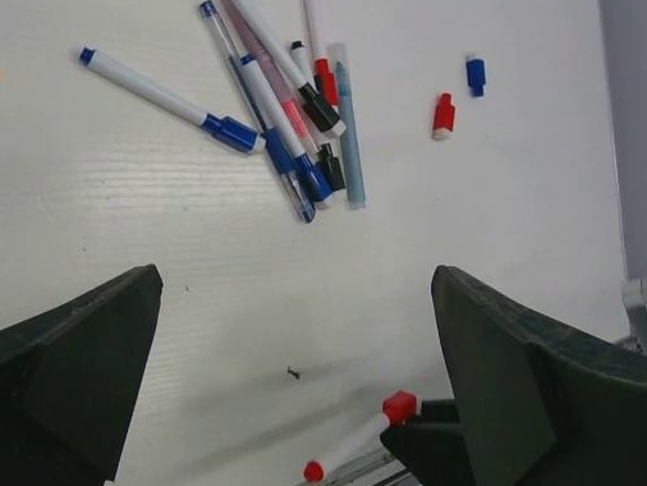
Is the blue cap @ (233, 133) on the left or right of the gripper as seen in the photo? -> Left
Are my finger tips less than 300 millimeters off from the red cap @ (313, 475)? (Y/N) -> Y
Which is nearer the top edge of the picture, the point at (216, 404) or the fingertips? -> The fingertips
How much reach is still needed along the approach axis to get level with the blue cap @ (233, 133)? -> 14.4 centimeters
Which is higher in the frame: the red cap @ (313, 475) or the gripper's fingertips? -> The gripper's fingertips
